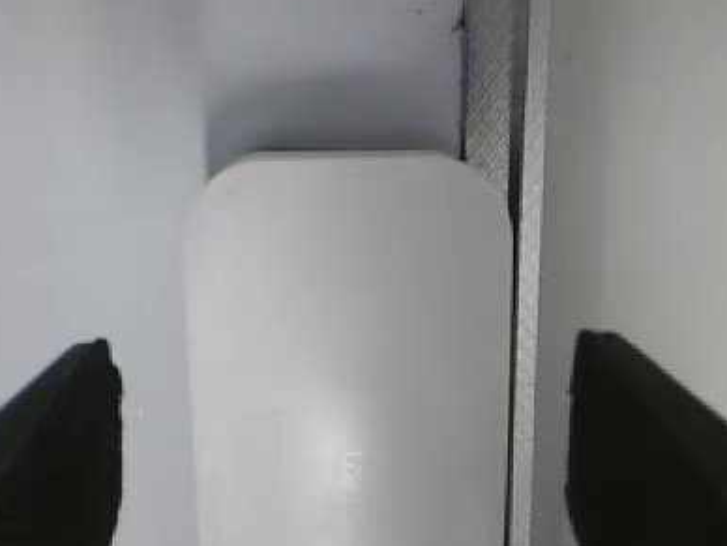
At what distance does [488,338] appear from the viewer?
21.8cm

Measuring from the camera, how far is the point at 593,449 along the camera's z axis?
11.1cm

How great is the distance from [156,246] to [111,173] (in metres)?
0.019

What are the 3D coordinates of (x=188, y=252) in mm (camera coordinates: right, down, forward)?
(-40, -5, 208)

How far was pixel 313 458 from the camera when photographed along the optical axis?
22.6 cm

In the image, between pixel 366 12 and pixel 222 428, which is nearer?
pixel 366 12

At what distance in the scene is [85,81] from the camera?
194mm

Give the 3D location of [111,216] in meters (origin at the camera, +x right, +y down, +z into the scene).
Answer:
(-0.056, -0.013, 0.205)

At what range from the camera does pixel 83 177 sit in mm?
201

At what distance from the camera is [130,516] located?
0.754 ft

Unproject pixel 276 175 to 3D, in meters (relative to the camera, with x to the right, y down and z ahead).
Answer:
(-0.019, -0.021, 0.201)

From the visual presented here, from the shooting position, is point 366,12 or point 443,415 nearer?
point 366,12

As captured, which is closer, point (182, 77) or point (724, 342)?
point (182, 77)

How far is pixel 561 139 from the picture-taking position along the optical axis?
20.7cm

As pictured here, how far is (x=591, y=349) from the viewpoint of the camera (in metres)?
0.113

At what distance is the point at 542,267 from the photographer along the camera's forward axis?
0.716ft

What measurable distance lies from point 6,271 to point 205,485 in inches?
2.73

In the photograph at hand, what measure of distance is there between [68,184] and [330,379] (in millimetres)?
75

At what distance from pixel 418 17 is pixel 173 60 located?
0.053 meters

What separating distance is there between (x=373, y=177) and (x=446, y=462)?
0.074 m

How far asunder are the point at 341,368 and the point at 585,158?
0.244 ft
